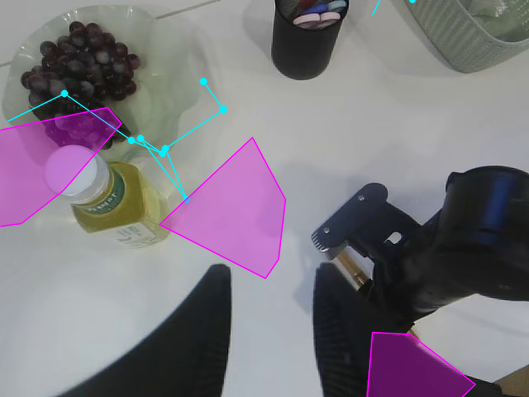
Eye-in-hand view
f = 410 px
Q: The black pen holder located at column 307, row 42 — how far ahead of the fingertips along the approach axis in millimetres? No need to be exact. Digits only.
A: 381
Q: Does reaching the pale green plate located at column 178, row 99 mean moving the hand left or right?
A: left
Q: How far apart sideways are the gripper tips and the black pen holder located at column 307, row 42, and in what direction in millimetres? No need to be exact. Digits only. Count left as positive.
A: -43
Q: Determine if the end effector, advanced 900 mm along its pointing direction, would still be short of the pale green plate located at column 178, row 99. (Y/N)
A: N
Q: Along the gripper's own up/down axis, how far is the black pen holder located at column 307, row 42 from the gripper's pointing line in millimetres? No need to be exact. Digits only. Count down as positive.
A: -57
